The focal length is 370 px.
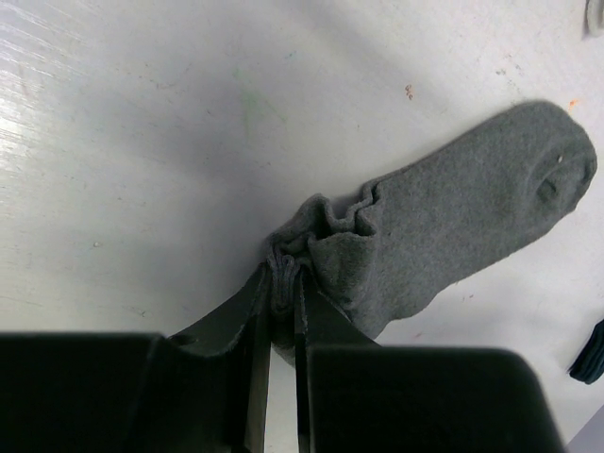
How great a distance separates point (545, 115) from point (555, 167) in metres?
0.032

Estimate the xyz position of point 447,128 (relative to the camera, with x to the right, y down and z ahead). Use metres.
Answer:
(0.064, -0.043, 0.159)

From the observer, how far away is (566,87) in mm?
178

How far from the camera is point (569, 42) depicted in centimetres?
16.6

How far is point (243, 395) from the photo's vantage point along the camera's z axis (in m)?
0.076

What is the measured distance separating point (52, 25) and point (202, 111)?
4.1 cm

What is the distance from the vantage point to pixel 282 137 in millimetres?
129

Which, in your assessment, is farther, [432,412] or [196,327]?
[196,327]

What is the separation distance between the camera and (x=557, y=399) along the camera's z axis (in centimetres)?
41.1

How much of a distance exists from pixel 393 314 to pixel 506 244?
76mm

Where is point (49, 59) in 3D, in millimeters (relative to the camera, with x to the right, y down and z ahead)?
(-64, -43, 92)

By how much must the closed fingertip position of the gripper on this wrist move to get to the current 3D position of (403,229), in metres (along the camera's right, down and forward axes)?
(0.053, -0.017, 0.020)

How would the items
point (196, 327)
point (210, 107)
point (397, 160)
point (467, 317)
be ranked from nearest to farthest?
point (196, 327) < point (210, 107) < point (397, 160) < point (467, 317)

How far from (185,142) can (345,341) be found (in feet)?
0.259

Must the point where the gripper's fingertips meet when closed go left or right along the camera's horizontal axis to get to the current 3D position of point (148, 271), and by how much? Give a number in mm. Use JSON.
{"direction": "left", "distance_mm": 48}

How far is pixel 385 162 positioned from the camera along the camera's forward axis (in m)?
0.153

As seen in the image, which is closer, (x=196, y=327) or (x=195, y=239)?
(x=196, y=327)

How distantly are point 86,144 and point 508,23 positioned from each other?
16.1 cm

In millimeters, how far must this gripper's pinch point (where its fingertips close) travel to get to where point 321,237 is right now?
20

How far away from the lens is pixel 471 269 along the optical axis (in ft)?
0.676

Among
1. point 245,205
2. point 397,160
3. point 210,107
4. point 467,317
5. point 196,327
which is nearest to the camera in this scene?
point 196,327

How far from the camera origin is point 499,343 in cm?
28.1

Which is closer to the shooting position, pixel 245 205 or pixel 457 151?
pixel 245 205

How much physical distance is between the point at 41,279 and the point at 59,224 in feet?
0.069

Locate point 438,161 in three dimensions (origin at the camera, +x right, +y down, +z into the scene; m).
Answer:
(0.061, -0.030, 0.163)

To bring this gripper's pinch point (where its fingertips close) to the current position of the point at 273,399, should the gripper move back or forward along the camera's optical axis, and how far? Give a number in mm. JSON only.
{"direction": "forward", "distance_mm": 46}

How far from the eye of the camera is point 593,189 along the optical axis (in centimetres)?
23.3
